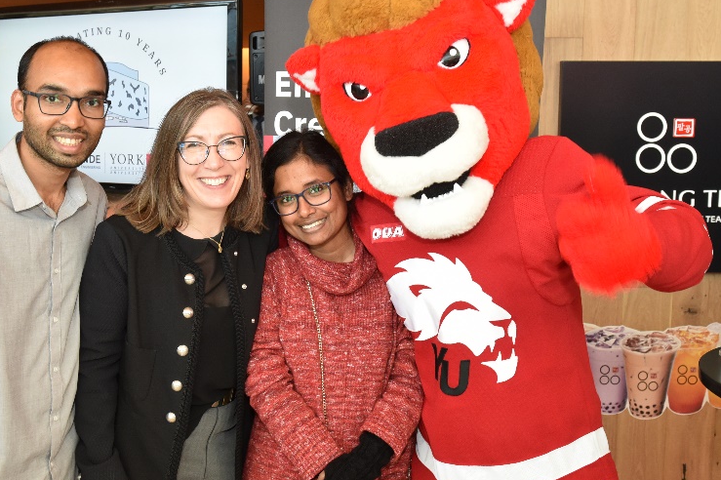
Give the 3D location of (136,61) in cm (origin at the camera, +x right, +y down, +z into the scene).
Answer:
(-82, -65, 245)

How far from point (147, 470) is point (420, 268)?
73 centimetres

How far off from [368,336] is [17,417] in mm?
752

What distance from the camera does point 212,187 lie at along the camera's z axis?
58.6 inches

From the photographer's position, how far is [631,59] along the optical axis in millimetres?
3007

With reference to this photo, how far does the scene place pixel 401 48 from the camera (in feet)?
4.34

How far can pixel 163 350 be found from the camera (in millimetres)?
1454

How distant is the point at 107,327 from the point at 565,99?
2.23 meters

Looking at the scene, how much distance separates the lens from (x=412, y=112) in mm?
1241

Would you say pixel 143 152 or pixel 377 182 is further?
pixel 143 152

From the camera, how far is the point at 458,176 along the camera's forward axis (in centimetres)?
124

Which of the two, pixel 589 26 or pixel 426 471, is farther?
pixel 589 26

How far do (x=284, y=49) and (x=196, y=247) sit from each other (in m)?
0.90

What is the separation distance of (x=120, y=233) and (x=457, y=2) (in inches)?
33.2

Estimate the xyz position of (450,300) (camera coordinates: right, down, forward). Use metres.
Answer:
(0.18, 0.12, 1.39)

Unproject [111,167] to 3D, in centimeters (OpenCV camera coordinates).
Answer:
(-96, -28, 258)

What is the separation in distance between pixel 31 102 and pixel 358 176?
0.73 meters

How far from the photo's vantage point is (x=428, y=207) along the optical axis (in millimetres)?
1267

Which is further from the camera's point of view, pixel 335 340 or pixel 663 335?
pixel 663 335

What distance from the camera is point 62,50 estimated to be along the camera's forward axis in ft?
4.84

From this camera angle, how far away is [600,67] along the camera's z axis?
2.97 meters

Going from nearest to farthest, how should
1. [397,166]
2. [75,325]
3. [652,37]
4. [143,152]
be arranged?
[397,166] → [75,325] → [143,152] → [652,37]

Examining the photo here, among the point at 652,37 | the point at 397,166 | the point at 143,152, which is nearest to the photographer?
the point at 397,166
